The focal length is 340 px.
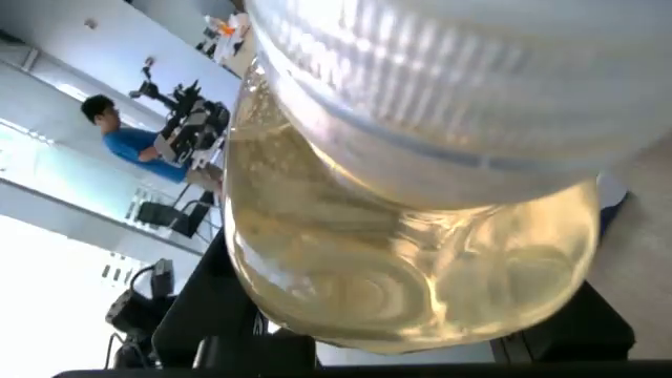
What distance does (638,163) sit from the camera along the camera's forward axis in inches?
15.47

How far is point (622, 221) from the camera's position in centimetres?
38.0

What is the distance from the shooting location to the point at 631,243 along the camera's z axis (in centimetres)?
36.4

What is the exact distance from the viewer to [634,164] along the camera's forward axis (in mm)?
395

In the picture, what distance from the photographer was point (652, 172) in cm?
38.0

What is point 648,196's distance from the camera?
37.2 cm

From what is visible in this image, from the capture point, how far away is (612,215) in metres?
0.389
